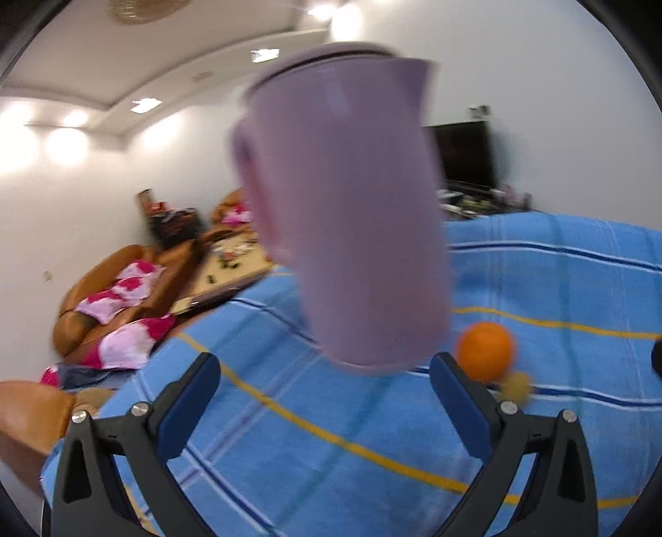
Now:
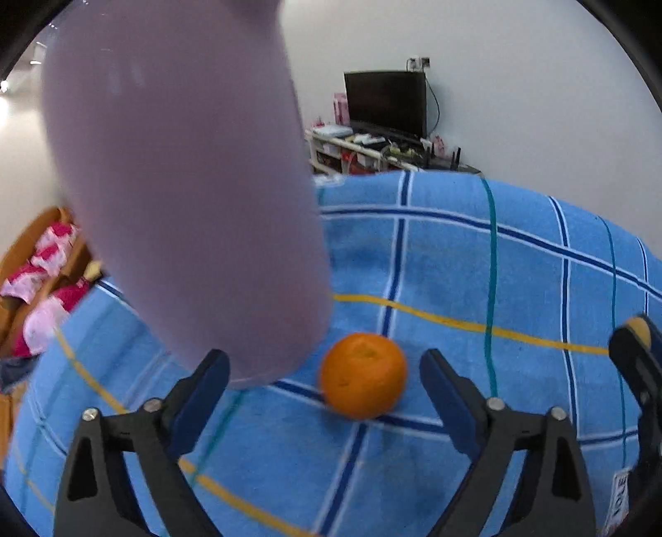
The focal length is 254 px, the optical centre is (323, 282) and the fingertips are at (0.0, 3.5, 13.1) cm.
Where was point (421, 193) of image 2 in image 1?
[506, 230]
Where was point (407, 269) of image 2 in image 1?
[504, 287]
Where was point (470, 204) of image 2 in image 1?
[543, 234]
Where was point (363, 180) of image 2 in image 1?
[464, 224]
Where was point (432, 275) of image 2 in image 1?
[522, 289]
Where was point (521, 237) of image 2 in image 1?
[583, 254]
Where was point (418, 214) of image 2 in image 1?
[506, 245]
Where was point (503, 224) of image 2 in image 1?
[569, 246]
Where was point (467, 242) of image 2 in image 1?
[544, 262]
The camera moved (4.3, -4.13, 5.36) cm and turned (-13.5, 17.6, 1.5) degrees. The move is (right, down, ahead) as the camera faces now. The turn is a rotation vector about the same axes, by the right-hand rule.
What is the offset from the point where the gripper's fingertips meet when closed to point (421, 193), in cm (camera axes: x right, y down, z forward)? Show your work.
Same point in image 1: (506, 230)
Lens distortion: too large to triangulate
Depth ≈ 18.7 cm
Right of the camera ≈ 8.0 cm
Down from the camera ≈ -7.3 cm
Offset = (right, down, depth) - fingertips = (8.0, -7.3, 18.7) - (0.0, 3.5, 13.1) = (8.0, -10.8, 5.6) cm
Between the fingers? no
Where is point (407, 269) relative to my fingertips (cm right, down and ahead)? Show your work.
Same point in image 1: (504, 287)
Lens distortion: significant, but it mostly cancels in the depth
Without the rotation = (504, 287) rotated by (13.5, -17.6, -1.5) degrees = (407, 226)
Shift in y = 226 - 269 = -43 px
Pixels from centre = 226 - 282 = -56 px
Depth = (focal length × move down - pixels from centre × move ahead) / shift = (254 × (-4.13) - (-56) × 5.36) / (-43) = (-1049.02 - (-300.16)) / (-43) = -748.86 / (-43) = 17.4 cm
Right of the camera ≈ 6.0 cm
Down from the camera ≈ -1.0 cm
Offset = (right, down, depth) - fingertips = (6.0, -1.0, 17.4) - (0.0, 3.5, 13.1) = (6.0, -4.5, 4.3) cm
Between the fingers? no
